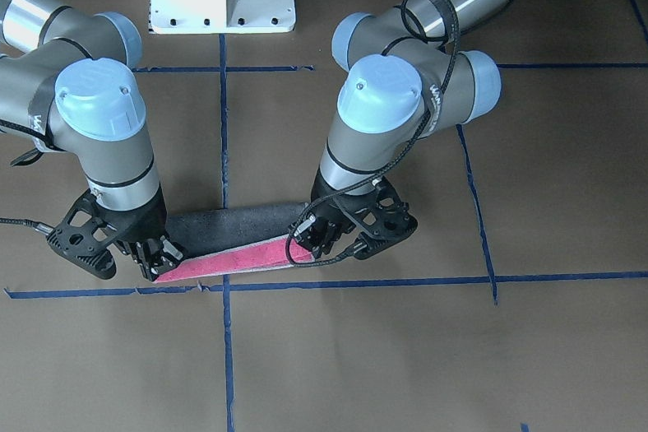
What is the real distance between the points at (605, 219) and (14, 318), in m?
0.920
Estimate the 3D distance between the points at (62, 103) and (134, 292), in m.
0.374
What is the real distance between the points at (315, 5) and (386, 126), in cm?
58.9
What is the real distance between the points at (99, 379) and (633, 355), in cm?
75.8
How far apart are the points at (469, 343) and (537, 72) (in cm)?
52.5
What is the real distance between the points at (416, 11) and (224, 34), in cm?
42.5
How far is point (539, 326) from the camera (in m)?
0.832
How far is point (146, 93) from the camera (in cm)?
97.3
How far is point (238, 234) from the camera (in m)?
0.860
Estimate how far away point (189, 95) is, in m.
0.970
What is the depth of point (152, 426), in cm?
75.4
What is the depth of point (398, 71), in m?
0.565
